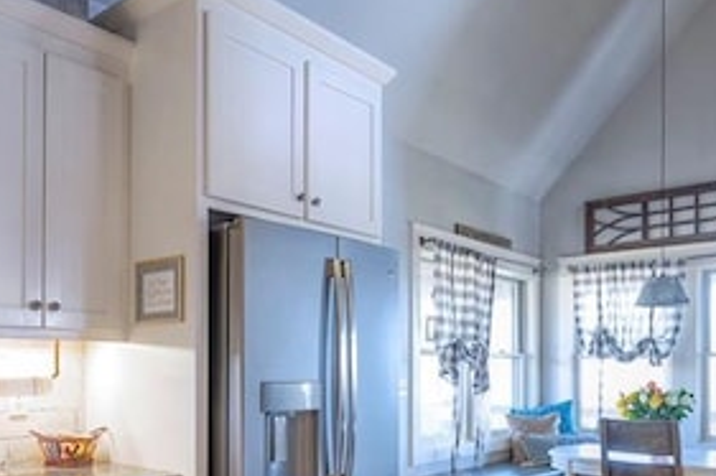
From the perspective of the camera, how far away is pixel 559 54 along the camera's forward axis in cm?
536

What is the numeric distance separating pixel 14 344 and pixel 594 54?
4.60m

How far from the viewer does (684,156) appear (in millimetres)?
5735

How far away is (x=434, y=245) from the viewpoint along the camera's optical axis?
4.96 m

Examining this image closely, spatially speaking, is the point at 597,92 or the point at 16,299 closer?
the point at 16,299

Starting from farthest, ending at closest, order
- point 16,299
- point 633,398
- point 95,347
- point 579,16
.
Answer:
point 579,16 > point 633,398 > point 95,347 > point 16,299

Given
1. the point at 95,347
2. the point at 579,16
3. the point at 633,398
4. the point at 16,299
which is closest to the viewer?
the point at 16,299

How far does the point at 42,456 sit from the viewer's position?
2588mm

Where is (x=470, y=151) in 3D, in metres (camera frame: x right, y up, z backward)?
(0.82, 0.60, -5.43)

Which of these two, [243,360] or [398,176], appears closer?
[243,360]

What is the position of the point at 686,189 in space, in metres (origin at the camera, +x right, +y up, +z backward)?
(2.51, 0.32, -5.64)

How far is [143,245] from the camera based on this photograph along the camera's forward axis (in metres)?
2.66

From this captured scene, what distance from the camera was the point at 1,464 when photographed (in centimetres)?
250

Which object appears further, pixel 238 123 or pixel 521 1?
pixel 521 1

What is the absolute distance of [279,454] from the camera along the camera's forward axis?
8.14 ft

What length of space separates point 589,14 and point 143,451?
4.32 meters

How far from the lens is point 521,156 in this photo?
583 cm

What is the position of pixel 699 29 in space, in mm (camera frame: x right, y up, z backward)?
(2598, 1537, -5842)

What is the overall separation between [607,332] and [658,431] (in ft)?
6.61

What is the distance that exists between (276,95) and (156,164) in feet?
1.76

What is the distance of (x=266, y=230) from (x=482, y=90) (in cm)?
305

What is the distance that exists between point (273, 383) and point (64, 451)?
2.77 feet

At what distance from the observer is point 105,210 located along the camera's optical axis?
2.68 metres
